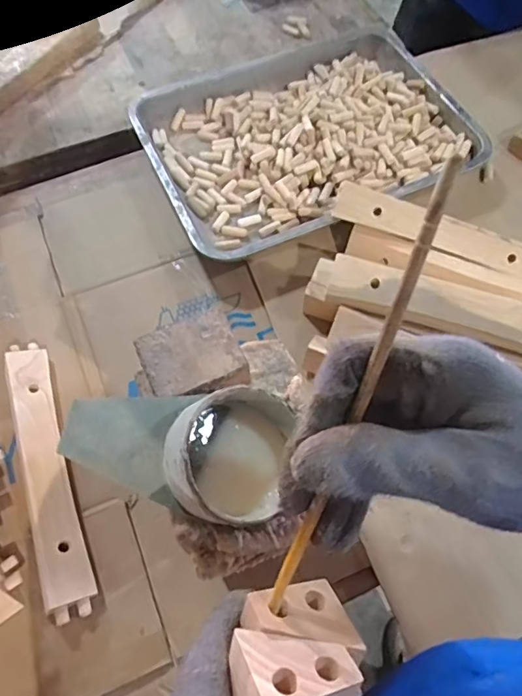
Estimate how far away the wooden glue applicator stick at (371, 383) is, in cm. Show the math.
Opposite edges: (457, 155), (272, 615)
Physical size ≈ 17.4 cm
Apparent size = √((457 − 272)² + (615 − 155)²) = 496 px
Focal length ≈ 520 px
Distance from the camera = focal length × physical size / apparent size = 520 × 17.4 / 496 = 18.2 cm
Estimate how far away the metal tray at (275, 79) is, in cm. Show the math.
Opposite edges: (162, 189), (440, 83)
Physical size ≈ 39.1 cm
Apparent size = √((440 − 162)² + (189 − 83)²) = 298 px
Distance from the camera = focal length × physical size / apparent size = 520 × 39.1 / 298 = 68.2 cm
